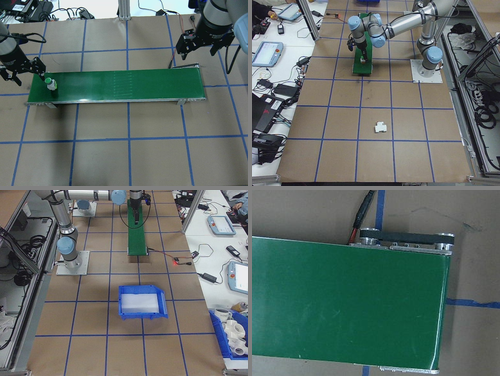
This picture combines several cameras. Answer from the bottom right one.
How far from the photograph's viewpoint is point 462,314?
461 mm

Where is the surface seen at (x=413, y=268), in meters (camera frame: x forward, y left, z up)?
(0.387, -0.048, 0.018)

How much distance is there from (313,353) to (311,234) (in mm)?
174

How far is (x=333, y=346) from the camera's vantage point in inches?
15.07

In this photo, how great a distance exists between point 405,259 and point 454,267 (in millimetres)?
108

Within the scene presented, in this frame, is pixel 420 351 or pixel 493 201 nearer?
pixel 420 351

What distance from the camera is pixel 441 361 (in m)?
0.461

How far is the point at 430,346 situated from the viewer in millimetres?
392

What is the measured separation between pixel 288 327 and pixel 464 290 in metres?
0.265

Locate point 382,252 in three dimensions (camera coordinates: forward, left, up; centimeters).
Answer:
(38.2, -0.8, 3.9)

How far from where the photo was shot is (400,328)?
389mm

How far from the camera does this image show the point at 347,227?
17.28 inches

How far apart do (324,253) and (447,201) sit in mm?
203

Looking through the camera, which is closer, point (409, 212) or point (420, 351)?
point (420, 351)

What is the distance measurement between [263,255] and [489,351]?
362 mm

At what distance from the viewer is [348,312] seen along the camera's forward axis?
1.256ft

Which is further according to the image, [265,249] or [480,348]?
[480,348]

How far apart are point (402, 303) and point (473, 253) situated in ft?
0.491

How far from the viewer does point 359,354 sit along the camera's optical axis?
15.18 inches

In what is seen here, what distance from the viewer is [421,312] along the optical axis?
39.0cm

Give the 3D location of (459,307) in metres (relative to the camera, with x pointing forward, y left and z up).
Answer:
(0.460, -0.127, -0.038)
